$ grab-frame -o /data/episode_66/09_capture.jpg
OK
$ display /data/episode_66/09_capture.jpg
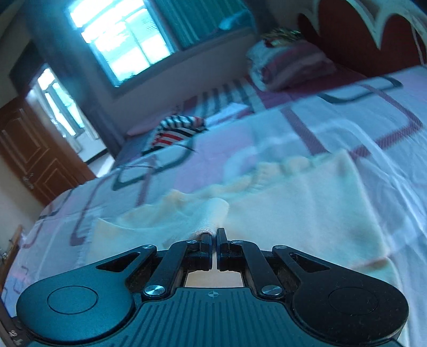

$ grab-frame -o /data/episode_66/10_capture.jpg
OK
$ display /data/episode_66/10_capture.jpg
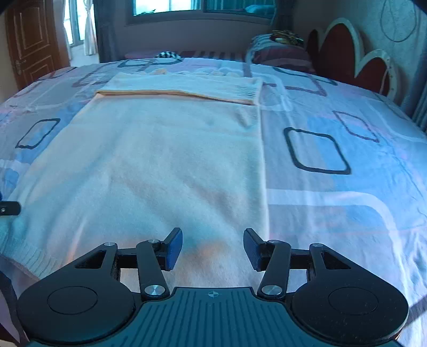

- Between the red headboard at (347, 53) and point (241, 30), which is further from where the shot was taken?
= point (241, 30)
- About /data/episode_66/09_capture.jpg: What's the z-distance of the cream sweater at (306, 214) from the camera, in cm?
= 20.5
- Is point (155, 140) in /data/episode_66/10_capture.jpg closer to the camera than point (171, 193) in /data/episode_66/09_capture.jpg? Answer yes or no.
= Yes
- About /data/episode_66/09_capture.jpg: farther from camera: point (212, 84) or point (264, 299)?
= point (212, 84)
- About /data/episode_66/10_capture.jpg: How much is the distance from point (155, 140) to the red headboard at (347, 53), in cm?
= 145.6
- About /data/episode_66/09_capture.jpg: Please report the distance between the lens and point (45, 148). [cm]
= 185.7
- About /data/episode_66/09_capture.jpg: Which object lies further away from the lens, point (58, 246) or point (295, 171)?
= point (58, 246)
